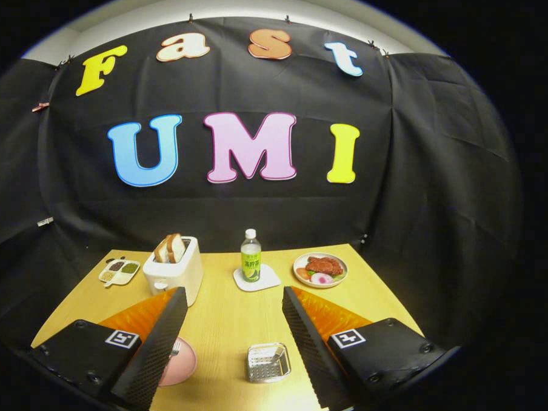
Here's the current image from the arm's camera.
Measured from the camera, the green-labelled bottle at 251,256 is 0.56 metres away.
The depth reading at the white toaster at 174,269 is 0.43 metres.
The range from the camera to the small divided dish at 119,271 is 0.55 metres.
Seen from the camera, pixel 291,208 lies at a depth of 0.85 metres.
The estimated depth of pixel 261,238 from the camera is 0.87 metres.
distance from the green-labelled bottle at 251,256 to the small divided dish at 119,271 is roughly 0.54 metres
